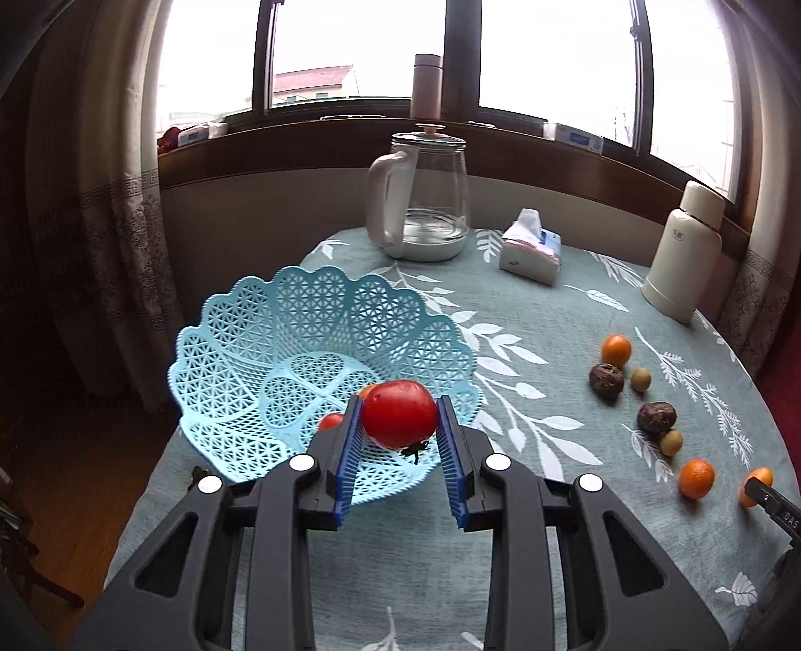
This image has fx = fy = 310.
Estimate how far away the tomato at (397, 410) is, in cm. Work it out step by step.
Actual size ~ 2.6 cm
Endpoints: (390, 380), (407, 447)
Size in the image = sqrt((407 - 390)**2 + (447 - 380)**2) = 69 px
Depth = focal length * actual size / size in the image = 310 * 2.6 / 69 = 11.7 cm
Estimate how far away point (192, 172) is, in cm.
61.9
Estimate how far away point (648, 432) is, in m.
0.212
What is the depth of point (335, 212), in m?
0.665
